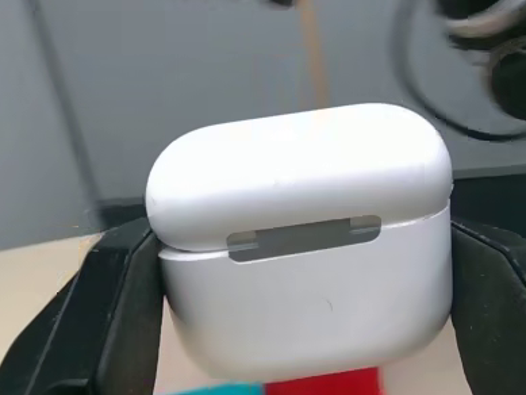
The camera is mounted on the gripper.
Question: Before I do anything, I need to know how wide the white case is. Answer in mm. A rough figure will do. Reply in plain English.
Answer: Around 47 mm across.

